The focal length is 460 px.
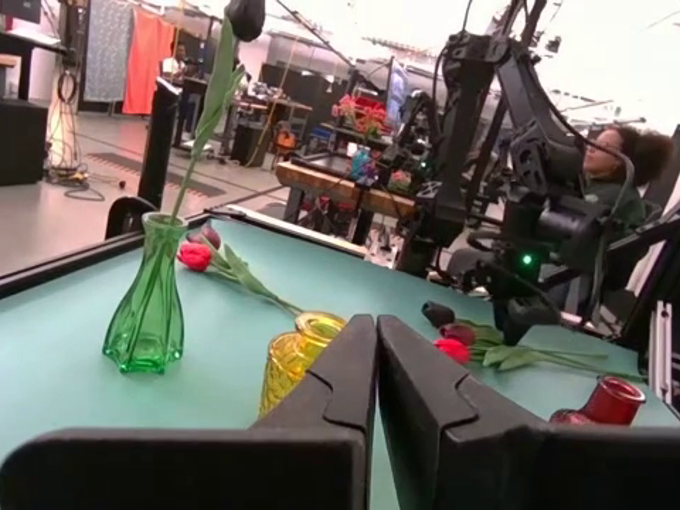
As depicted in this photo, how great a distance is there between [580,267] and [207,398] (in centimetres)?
42.1

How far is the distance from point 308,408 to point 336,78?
5.52 m

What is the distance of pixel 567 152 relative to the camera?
0.53m

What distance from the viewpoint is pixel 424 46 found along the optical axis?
4950 millimetres

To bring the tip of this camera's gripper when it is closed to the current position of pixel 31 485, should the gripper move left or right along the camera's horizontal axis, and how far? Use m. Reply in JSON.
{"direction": "left", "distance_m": 0.033}

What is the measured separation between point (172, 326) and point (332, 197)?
57.25 inches

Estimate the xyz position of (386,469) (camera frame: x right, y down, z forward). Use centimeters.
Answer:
(3.5, 16.4, 34.8)

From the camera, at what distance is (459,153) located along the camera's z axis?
709mm

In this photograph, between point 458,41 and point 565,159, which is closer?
point 565,159

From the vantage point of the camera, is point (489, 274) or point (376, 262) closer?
point (489, 274)

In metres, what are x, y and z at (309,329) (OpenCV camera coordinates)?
(-0.022, 0.054, 0.333)

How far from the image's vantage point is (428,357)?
80mm

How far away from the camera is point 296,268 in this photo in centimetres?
70.4

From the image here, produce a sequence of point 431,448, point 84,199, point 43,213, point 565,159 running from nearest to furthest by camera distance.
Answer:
point 431,448, point 565,159, point 43,213, point 84,199

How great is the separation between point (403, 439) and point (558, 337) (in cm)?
71.0

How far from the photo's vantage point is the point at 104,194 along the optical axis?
3.54 meters

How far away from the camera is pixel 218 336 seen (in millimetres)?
465

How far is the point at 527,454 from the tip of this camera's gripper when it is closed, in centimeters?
7.0

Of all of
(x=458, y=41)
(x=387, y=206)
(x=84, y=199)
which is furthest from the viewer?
(x=84, y=199)

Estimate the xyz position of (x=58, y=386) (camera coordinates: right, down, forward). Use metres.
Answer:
(-0.213, 0.099, 0.342)

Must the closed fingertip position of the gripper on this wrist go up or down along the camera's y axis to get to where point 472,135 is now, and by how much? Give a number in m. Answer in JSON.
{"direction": "up", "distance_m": 0.202}

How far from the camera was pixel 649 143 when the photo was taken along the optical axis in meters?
1.99

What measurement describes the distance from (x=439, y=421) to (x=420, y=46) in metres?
5.48

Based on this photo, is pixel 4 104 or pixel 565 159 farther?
pixel 4 104

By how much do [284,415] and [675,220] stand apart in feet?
2.59

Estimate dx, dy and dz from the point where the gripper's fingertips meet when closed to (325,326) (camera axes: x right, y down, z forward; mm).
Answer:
(-20, 32, 226)

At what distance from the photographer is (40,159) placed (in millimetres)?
3309
